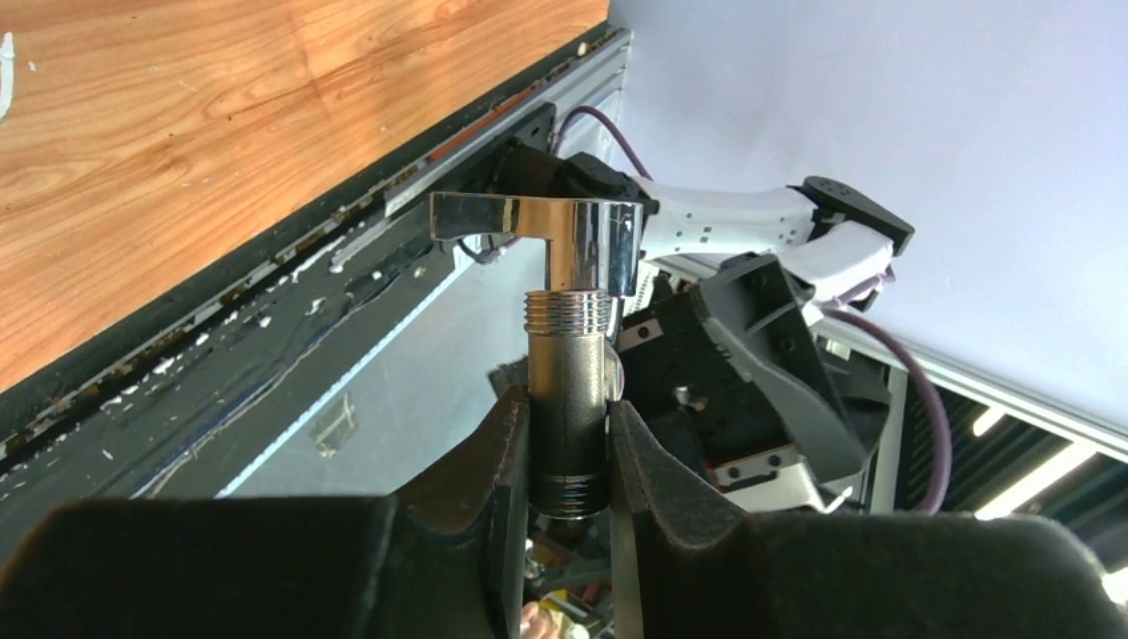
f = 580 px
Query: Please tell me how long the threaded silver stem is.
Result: about 1.8 cm
